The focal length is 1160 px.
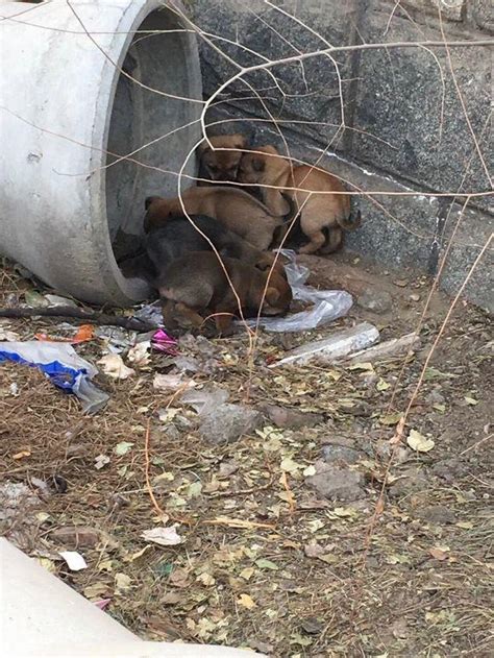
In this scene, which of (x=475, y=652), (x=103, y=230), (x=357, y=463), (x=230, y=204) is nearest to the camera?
(x=475, y=652)

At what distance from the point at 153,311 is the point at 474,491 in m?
1.89

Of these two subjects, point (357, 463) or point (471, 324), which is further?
point (471, 324)

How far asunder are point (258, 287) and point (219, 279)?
19cm

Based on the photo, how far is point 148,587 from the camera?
11.1ft

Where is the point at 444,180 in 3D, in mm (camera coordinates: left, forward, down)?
(-855, 5035, -640)

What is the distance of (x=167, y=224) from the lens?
213 inches

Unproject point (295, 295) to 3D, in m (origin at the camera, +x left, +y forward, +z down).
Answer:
(-0.22, 5.35, -0.15)

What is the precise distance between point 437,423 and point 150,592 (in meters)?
1.39

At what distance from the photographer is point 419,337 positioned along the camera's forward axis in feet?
16.1

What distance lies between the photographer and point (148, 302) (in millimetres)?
5285

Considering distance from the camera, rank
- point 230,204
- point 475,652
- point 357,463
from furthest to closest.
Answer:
1. point 230,204
2. point 357,463
3. point 475,652

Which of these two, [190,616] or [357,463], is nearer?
[190,616]

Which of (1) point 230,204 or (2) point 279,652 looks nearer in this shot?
(2) point 279,652

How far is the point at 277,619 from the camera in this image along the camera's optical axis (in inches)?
128

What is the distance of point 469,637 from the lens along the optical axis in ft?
10.4

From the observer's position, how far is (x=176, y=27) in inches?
221

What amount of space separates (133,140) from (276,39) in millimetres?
891

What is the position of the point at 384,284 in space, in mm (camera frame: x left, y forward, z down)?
(-629, 5340, -206)

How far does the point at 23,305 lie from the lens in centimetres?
516

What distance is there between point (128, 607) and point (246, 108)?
3.32 m

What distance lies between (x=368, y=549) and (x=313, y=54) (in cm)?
152

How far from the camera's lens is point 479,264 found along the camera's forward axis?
4.91 meters
